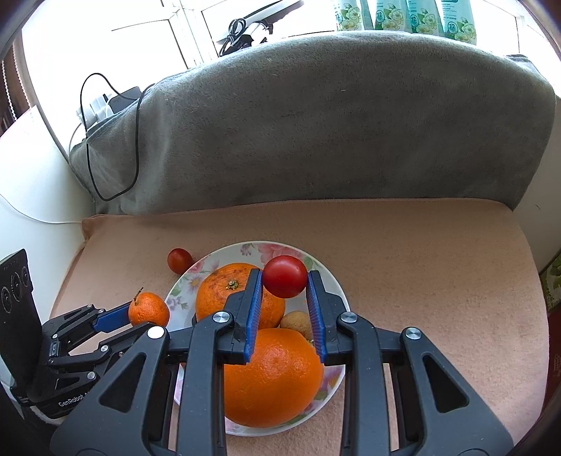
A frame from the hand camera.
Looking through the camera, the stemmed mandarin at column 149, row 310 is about 13.3 centimetres away.
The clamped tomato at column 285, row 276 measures 2.4 centimetres across.
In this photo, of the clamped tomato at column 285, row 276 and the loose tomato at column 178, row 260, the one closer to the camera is the clamped tomato.
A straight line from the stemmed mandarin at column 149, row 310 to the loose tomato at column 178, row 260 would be 10.3 centimetres long.
